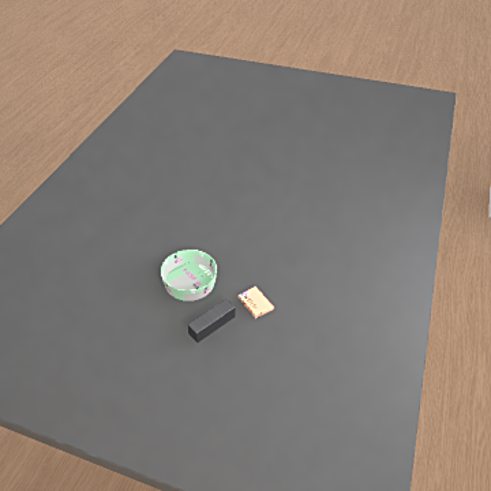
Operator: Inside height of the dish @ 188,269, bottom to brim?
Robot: 3.0 centimetres.
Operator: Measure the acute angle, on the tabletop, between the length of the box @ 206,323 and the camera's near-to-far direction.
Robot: 46°.
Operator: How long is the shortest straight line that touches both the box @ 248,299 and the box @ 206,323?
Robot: 2.7 centimetres.
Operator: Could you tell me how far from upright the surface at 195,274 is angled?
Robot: 90°.
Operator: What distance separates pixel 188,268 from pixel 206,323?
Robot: 15.2 centimetres.
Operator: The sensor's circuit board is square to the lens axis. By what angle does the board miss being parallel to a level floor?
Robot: 46°.
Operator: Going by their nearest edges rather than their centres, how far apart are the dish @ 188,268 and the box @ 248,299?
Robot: 4.7 centimetres.
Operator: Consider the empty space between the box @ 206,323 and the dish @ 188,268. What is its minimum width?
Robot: 4.1 centimetres.
